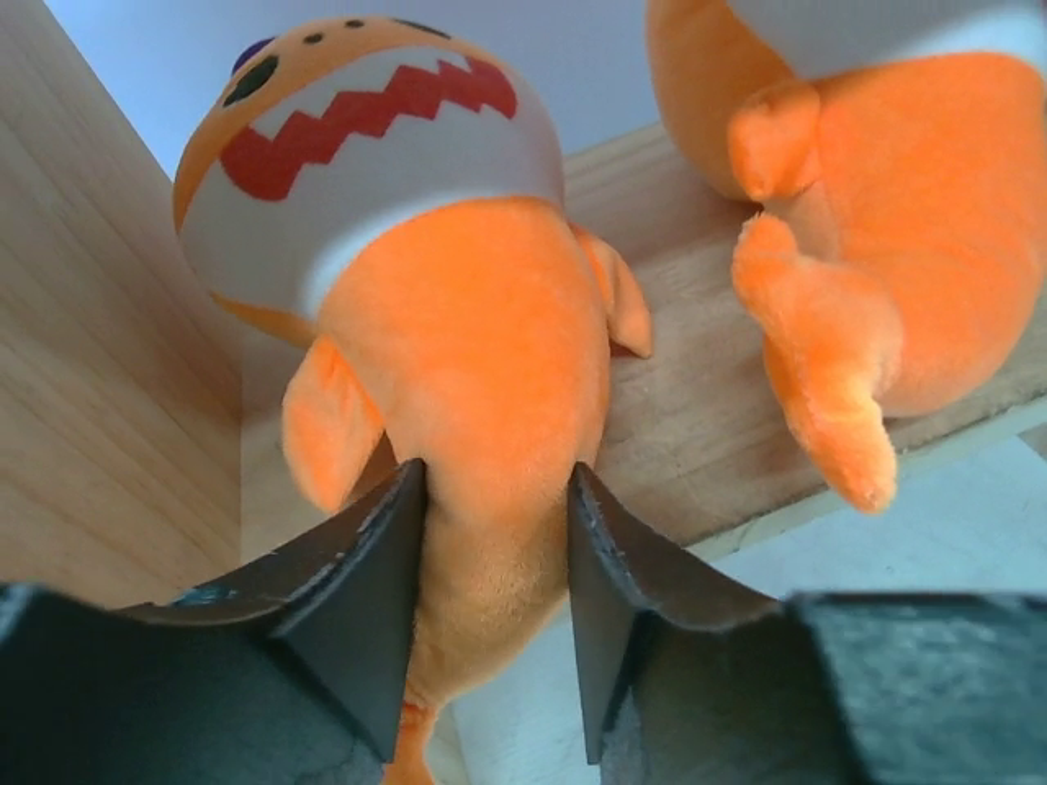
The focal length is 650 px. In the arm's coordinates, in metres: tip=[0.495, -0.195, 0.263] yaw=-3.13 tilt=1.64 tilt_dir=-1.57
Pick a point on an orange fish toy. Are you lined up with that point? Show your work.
Orange fish toy: pixel (368, 183)
Where the gripper would land if lowered straight down: (498, 473)
Error right in the picture ≈ -0.020 m
Error up in the picture ≈ 0.050 m
Picture right, in the arm's axes = (cos(yaw), sin(yaw)) = (cos(-3.13), sin(-3.13)) = (-1.000, -0.012)
Picture up, in the arm's axes = (-sin(yaw), cos(yaw)) = (0.012, -1.000)
Move = error right * picture right + error up * picture up = -0.020 * (-1.000, -0.012) + 0.050 * (0.012, -1.000) = (0.021, -0.050) m
Goal = tip + move = (0.495, -0.195) + (0.021, -0.050) = (0.516, -0.245) m
Distance to move = sqrt(0.021^2 + (-0.050)^2) = 0.054 m
Lined up (within 0.02 m)? 0.054 >= 0.02, so no
